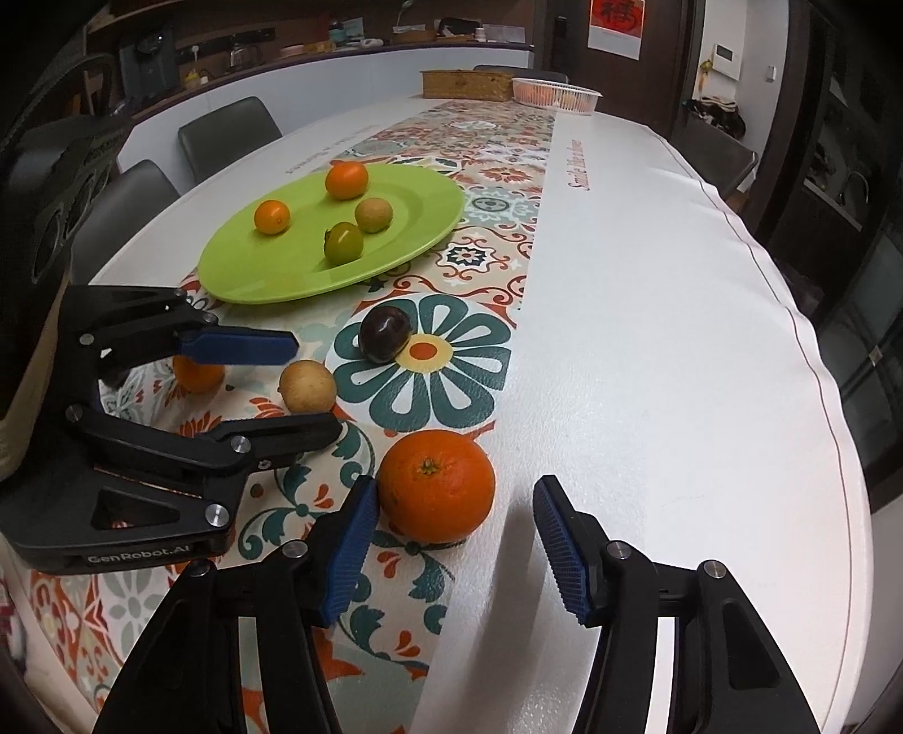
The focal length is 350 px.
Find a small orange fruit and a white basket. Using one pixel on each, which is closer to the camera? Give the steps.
Small orange fruit: pixel (437, 480), depth ~ 10.6 cm
White basket: pixel (575, 103), depth ~ 68.0 cm
Depths: 10.6 < 68.0
Closer to the camera: small orange fruit
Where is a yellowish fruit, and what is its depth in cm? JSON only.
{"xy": [305, 383], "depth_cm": 13.8}
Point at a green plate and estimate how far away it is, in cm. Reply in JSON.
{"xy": [246, 266], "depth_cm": 22.0}
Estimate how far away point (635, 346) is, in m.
0.183
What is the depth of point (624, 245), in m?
0.249
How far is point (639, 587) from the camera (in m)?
0.062
